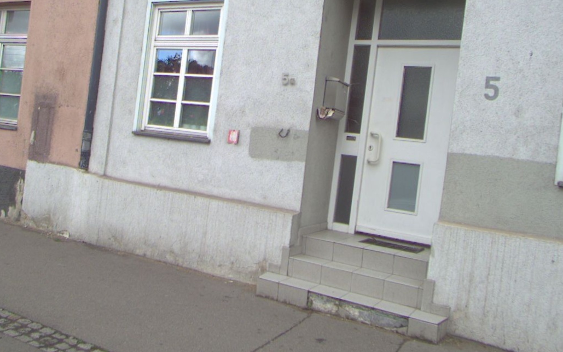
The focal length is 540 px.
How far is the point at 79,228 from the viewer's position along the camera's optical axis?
22.5 feet

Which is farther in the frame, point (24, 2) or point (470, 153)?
point (24, 2)

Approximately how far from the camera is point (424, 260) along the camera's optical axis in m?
5.72

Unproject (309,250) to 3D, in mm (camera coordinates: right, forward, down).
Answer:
(275, 5786, 751)

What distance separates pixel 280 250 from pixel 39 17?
483 cm

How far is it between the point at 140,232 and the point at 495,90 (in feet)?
13.4

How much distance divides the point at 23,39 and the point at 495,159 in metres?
6.57

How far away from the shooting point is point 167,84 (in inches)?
274

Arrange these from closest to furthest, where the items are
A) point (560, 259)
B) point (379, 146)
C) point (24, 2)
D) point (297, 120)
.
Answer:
point (560, 259), point (297, 120), point (379, 146), point (24, 2)

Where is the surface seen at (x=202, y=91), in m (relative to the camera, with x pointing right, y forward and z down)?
(-1.01, 6.74, -1.03)

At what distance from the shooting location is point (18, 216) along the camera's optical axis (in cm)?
736

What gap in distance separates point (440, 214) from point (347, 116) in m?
1.44

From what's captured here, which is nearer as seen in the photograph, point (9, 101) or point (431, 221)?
point (431, 221)

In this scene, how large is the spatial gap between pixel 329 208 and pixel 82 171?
3227 mm

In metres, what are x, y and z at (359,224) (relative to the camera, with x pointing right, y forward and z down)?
(0.88, 6.42, 0.53)

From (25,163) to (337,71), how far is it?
456 cm

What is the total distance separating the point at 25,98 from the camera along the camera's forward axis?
740 cm

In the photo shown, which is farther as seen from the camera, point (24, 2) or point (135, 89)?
point (24, 2)

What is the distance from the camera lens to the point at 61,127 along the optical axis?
7.09 m

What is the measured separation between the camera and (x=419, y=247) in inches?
239

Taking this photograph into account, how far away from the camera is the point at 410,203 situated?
6.20 m

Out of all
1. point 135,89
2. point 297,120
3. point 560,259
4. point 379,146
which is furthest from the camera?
point 135,89

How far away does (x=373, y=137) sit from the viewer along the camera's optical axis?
20.9 feet
